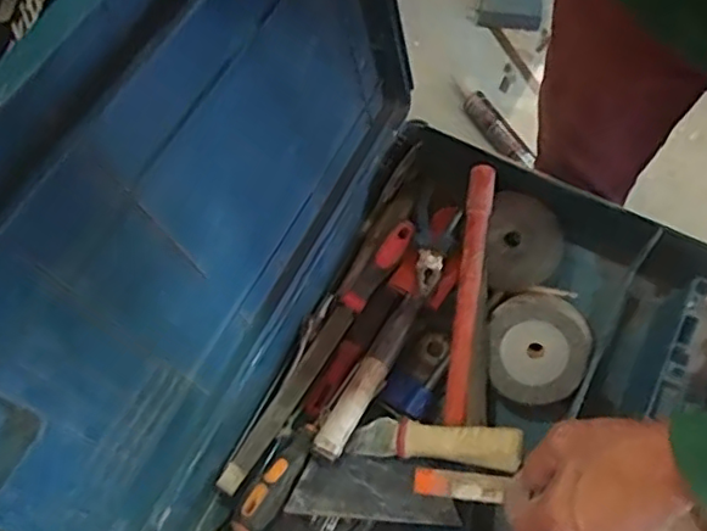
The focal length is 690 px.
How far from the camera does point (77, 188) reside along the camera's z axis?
1.294ft

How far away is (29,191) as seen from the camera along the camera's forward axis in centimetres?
36.3

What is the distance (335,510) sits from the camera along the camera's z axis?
572 millimetres

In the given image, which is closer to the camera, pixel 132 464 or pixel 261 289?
pixel 132 464

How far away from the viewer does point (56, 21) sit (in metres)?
0.351

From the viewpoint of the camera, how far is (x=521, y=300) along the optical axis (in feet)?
2.231

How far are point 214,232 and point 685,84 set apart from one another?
45.9cm

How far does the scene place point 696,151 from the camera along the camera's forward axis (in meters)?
1.367

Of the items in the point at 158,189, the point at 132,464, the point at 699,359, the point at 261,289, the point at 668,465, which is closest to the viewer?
the point at 668,465

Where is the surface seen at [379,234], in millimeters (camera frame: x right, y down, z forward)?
(27, -30, 725)

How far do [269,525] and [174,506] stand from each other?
85 millimetres

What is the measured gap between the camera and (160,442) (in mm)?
533

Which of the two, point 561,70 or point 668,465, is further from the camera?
point 561,70

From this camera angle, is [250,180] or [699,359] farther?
[699,359]

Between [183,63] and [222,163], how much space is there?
0.086 m

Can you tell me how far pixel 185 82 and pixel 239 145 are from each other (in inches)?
3.08

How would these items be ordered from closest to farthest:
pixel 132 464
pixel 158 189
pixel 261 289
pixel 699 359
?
pixel 158 189 < pixel 132 464 < pixel 261 289 < pixel 699 359

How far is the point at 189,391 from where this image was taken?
0.549m

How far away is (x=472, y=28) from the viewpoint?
1.567 meters

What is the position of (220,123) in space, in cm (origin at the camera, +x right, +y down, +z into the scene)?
(-9.3, -9.8, 49.4)

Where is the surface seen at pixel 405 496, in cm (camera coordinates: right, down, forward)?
(4.4, 19.6, 57.1)

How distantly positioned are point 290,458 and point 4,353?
0.274m

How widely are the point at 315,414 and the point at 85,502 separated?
22.6cm
